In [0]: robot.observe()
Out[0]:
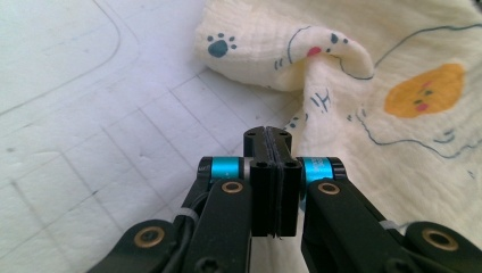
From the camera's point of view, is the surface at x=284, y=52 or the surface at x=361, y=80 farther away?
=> surface at x=361, y=80
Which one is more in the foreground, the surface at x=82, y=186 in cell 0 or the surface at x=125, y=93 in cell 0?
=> surface at x=82, y=186 in cell 0
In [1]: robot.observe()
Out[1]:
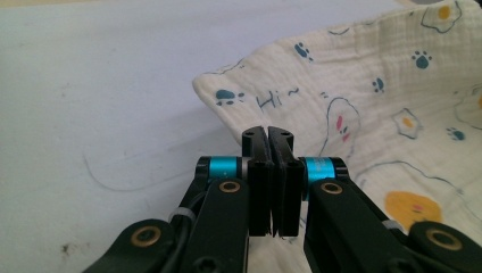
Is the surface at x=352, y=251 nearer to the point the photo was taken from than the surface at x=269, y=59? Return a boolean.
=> true
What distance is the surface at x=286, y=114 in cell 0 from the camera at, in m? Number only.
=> 0.15
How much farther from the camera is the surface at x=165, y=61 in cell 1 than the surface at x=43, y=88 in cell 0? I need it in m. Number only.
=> 0.10
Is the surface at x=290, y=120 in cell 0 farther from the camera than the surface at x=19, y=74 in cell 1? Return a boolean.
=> false
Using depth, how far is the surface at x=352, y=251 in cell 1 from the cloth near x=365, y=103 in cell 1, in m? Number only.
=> 0.17
